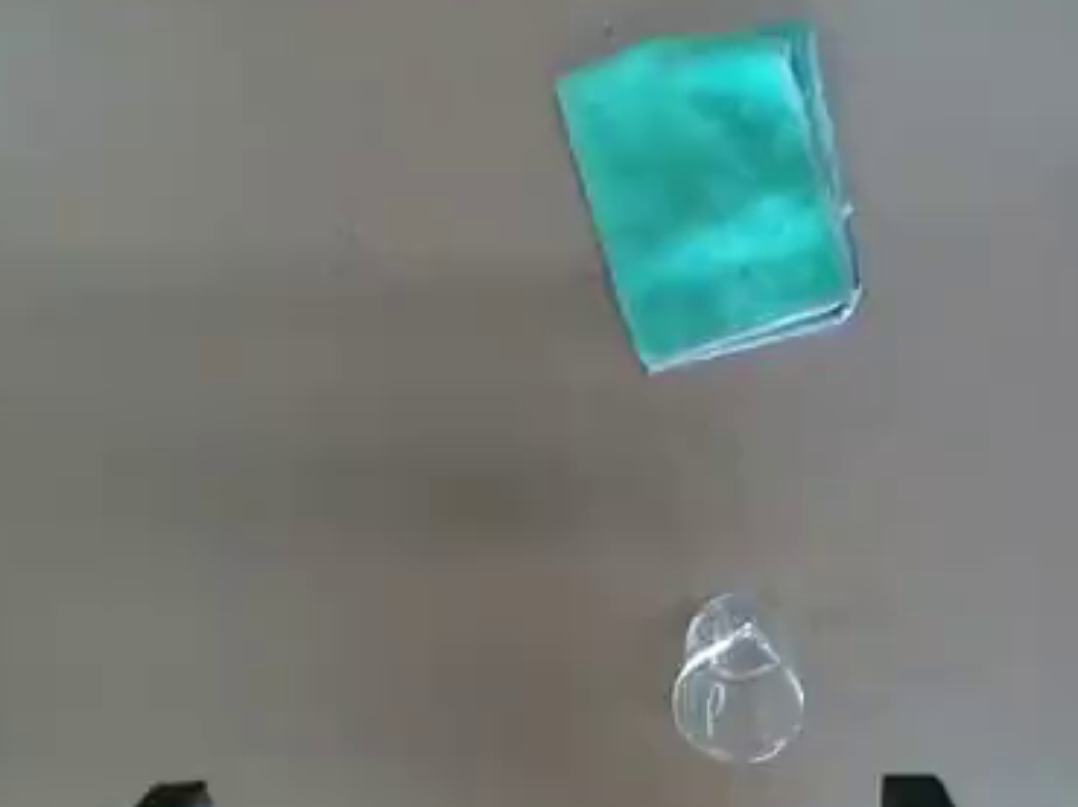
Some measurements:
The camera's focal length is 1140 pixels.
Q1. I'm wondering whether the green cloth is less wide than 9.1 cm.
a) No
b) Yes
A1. a)

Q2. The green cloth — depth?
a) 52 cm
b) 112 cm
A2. a)

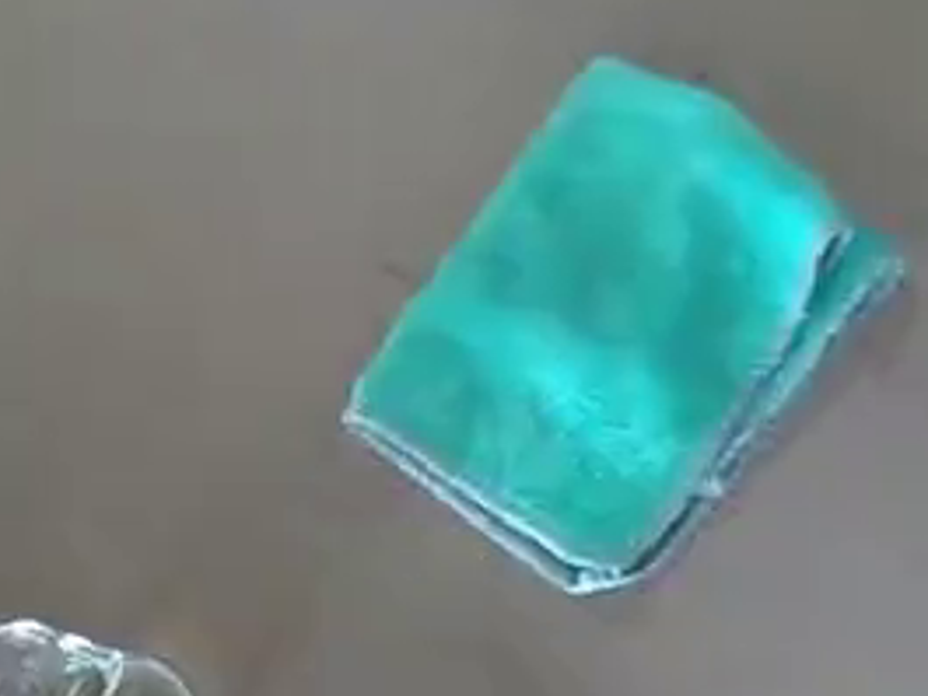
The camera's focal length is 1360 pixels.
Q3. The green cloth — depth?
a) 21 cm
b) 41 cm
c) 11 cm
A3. b)

